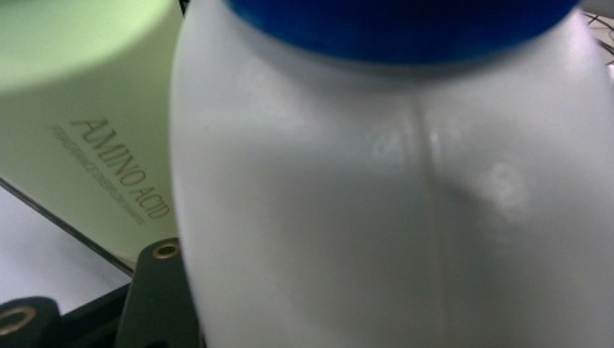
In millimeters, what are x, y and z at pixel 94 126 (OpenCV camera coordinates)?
(-58, -13, 85)

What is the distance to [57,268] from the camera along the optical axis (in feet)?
0.74

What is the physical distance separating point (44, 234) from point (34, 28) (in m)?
0.23

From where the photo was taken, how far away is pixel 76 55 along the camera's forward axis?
74 millimetres

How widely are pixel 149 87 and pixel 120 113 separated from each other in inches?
0.43

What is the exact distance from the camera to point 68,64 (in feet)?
0.24

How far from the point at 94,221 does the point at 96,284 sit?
0.459 ft

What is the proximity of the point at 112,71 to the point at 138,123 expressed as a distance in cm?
1.8

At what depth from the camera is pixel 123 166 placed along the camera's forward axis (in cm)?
10.0

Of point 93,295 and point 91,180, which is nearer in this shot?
point 91,180

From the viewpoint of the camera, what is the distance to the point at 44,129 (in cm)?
7.9

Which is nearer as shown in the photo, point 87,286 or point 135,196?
point 135,196

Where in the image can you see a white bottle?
[391, 218]

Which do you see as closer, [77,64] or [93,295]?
[77,64]

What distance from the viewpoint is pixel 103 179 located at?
0.10 meters

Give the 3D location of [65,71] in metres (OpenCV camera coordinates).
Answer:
(-0.056, -0.024, 0.073)

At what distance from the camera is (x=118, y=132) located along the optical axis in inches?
3.57

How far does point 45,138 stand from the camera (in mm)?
81
